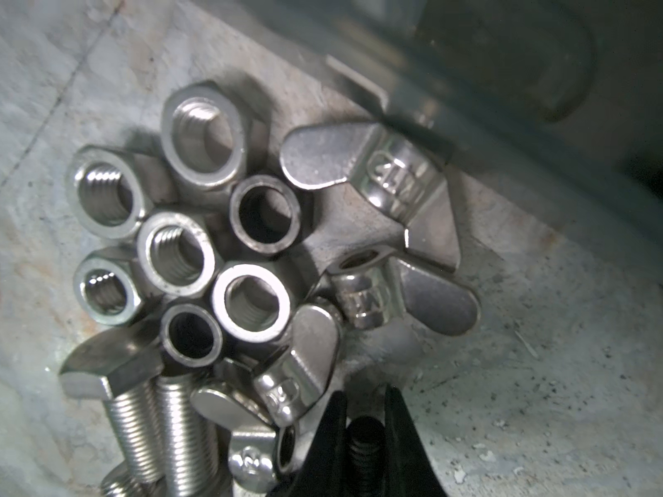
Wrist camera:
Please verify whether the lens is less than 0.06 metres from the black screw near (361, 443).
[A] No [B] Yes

A

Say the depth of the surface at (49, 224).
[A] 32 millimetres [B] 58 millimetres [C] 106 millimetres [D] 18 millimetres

C

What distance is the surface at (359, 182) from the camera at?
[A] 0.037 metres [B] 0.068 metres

B

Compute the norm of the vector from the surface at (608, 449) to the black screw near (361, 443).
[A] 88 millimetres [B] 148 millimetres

A

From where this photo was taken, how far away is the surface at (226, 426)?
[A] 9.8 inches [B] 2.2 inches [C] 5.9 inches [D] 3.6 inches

D

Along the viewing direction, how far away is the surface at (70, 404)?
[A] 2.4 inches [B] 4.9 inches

B

